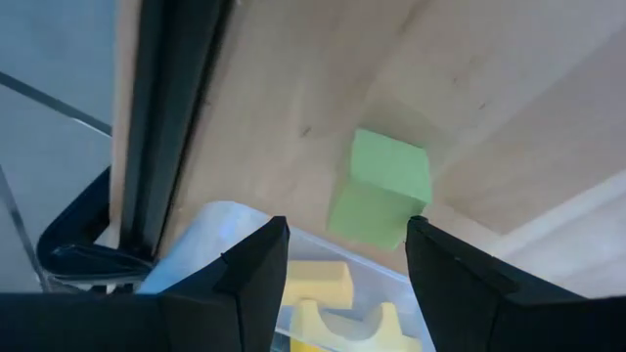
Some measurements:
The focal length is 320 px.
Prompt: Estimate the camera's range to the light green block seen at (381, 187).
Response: 10.3 centimeters

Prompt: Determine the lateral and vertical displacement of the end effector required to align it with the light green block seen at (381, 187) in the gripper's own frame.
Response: right 1.1 centimeters; up 1.8 centimeters

